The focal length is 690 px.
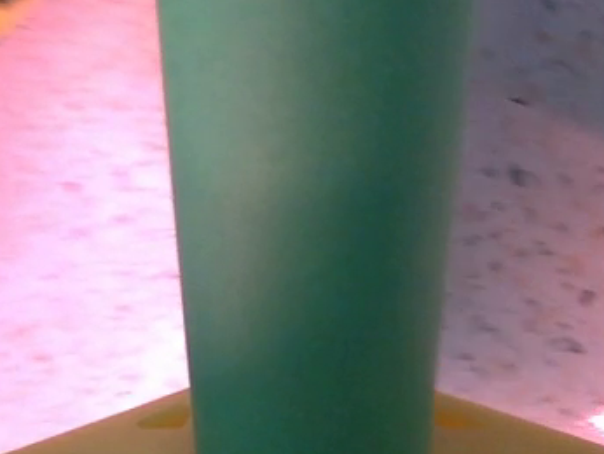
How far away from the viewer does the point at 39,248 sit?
257 mm

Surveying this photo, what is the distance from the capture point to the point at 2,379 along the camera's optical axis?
293mm

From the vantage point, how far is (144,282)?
22.7cm

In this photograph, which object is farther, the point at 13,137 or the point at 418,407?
the point at 13,137

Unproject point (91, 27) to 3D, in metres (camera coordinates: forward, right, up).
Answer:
(0.215, -0.068, 0.065)

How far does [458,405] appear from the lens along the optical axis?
0.08m

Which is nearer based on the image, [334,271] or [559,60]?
[334,271]

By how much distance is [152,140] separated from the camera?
21.0cm

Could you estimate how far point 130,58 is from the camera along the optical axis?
20.8 centimetres

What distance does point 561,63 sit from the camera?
13.8 centimetres

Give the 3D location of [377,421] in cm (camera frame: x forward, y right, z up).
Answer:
(6.1, 0.7, -1.7)

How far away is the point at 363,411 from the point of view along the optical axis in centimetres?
6.0

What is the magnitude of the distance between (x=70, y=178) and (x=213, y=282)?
0.20 metres

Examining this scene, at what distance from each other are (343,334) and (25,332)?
249 millimetres

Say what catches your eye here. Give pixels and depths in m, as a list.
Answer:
- paper (322, 88): 0.048 m

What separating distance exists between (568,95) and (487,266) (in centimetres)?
4.2

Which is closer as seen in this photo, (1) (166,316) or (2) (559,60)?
(2) (559,60)

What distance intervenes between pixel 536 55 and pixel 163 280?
135 millimetres
